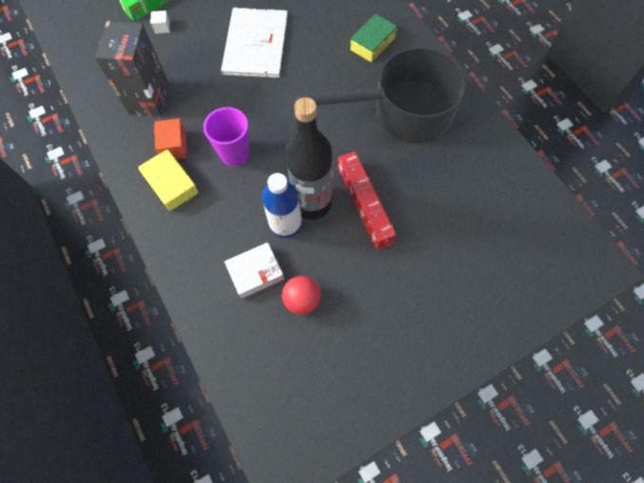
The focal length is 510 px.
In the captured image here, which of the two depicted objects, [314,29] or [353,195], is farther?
[314,29]

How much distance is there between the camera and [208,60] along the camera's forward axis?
1.14 metres

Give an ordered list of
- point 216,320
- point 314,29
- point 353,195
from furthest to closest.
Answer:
point 314,29, point 353,195, point 216,320

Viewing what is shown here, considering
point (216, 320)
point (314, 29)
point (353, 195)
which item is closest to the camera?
point (216, 320)

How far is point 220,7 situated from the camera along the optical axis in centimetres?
120.1

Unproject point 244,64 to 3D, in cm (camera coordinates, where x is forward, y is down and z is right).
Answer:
(111.9, -39.0, -17.0)

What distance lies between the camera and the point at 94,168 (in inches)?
71.20

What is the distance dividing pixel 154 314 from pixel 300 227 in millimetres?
831

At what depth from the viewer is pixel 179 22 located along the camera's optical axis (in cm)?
118.5

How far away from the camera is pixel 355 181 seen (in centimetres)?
96.7

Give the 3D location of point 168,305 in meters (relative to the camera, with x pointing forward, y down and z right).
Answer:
(0.924, 0.115, -0.278)

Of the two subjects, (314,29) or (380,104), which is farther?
(314,29)

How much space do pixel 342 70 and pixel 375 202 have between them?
0.36 m

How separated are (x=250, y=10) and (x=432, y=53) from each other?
0.45 metres

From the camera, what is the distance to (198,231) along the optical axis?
0.98 meters

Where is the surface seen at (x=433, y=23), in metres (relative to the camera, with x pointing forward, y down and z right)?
(2.044, -0.887, 0.454)

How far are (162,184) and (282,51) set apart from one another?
1.386 feet

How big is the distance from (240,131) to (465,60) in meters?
1.29

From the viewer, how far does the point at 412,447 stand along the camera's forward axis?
4.709ft

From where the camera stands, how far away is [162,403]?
1.50m

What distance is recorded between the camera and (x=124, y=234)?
1.71 m

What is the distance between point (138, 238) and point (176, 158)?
7.21 inches
